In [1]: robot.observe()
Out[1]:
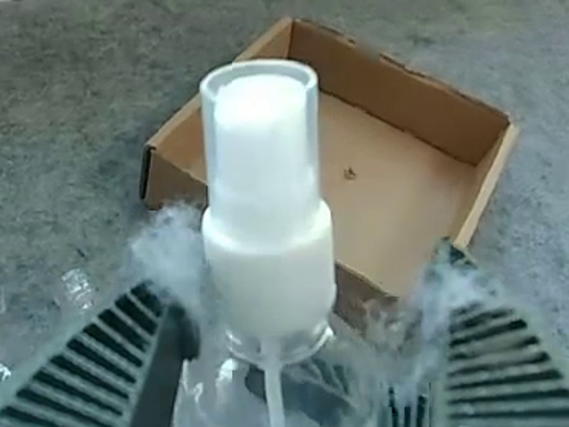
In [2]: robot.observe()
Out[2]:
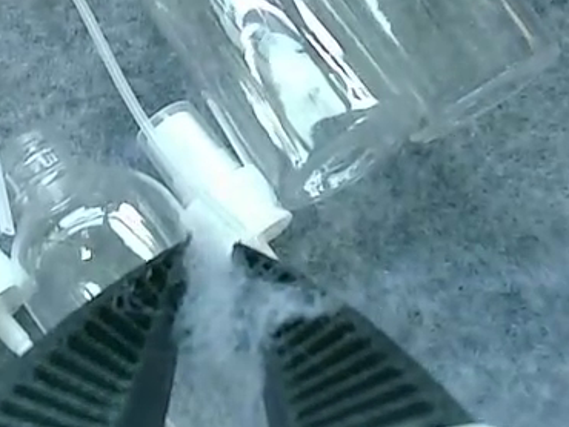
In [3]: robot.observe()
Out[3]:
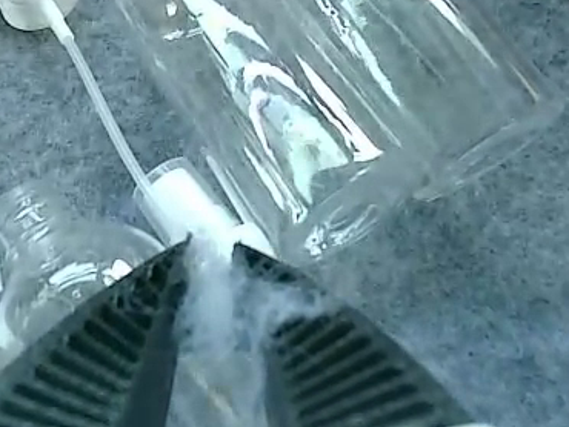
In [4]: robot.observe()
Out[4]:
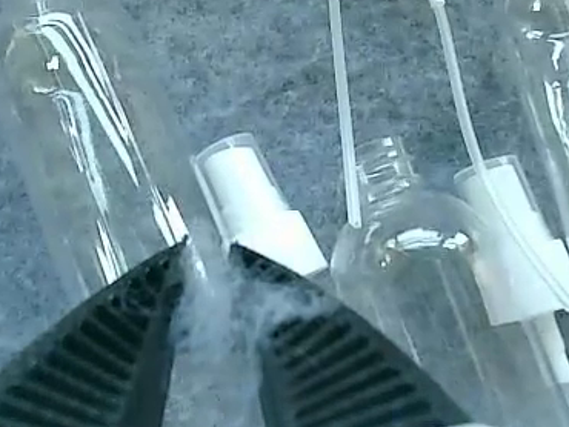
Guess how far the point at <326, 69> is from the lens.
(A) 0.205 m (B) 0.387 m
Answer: (A)
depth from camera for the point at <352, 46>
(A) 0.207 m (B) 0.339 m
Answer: (A)
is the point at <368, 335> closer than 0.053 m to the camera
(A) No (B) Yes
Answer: (A)
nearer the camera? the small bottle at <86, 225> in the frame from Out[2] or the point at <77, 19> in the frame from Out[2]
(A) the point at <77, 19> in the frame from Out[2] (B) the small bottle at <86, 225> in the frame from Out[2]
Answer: (B)
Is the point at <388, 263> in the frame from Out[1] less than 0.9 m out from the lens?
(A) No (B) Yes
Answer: (B)
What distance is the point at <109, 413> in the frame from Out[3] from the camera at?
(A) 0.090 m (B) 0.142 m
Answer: (A)
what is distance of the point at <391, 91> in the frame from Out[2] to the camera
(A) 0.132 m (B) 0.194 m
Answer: (B)
